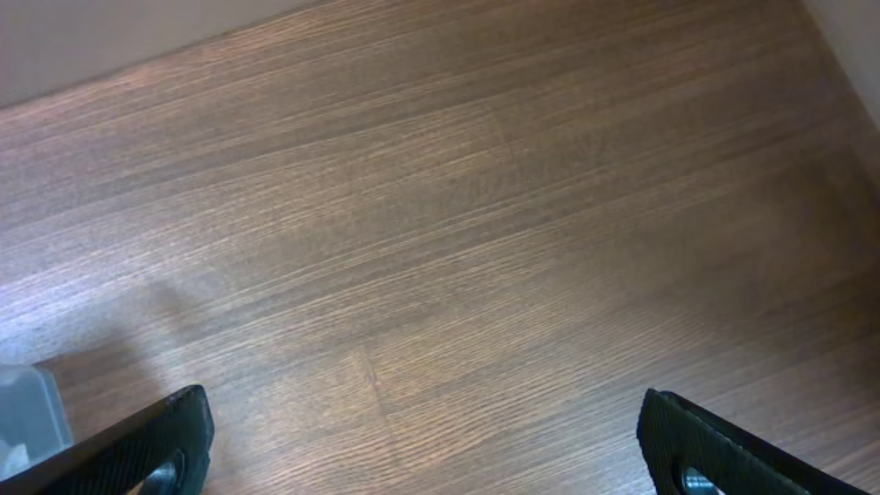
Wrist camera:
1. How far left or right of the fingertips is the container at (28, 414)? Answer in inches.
left by 11.4
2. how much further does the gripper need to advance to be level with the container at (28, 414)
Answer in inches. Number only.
6.3
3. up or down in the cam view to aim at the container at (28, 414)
down
